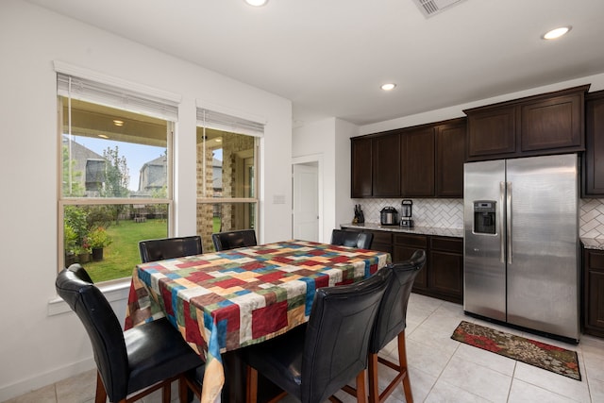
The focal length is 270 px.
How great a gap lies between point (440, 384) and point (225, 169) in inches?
115

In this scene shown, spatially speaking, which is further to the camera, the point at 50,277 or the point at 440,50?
the point at 440,50

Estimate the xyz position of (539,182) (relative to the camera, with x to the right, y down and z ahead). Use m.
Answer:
(2.36, -0.19, 2.73)

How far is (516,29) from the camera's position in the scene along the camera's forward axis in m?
2.24

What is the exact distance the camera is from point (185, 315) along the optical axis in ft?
4.16

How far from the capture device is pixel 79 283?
3.80 ft

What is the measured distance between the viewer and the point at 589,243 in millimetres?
2785

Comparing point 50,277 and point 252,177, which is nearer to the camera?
point 50,277

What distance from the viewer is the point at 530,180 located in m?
2.78

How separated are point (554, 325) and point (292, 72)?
12.1 ft

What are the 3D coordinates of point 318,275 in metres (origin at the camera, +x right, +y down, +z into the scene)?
(0.10, 0.43, 1.60)

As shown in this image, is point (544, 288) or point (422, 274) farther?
point (422, 274)

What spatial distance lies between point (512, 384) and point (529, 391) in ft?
0.32

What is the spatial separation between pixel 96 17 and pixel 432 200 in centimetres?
446

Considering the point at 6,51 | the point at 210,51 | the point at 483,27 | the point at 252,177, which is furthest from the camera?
the point at 252,177

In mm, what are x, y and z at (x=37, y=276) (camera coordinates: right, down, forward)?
(-1929, 543, 2004)

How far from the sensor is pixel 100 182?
239 centimetres

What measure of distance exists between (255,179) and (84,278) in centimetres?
231

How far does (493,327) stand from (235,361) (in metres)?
2.92

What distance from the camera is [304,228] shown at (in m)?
5.41

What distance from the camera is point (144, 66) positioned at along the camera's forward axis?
2.53 metres

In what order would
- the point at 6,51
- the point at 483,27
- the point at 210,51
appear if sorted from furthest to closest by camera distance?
1. the point at 210,51
2. the point at 483,27
3. the point at 6,51

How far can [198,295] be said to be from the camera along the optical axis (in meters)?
1.25
